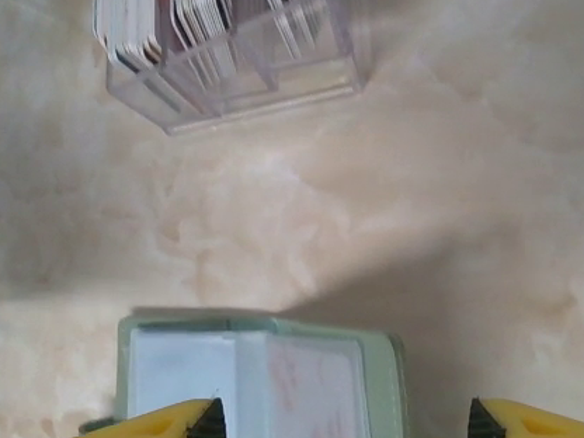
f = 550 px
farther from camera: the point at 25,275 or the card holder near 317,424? The point at 25,275
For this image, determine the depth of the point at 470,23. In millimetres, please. 176 mm
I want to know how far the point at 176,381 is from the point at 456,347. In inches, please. 4.6 in
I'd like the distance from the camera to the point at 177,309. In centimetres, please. 23.3 cm
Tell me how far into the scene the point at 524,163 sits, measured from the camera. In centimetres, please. 16.3 cm
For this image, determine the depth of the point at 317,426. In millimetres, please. 181 mm
